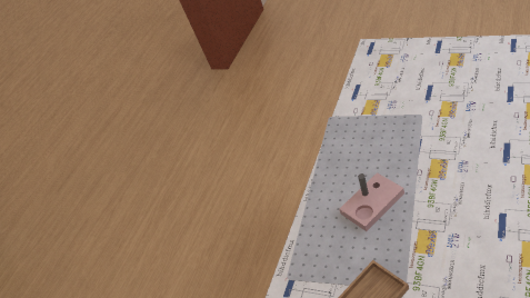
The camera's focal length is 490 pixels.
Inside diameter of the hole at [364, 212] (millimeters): 35 millimetres
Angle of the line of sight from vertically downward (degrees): 48 degrees
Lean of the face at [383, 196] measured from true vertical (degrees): 89 degrees
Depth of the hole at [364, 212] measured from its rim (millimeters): 9 millimetres
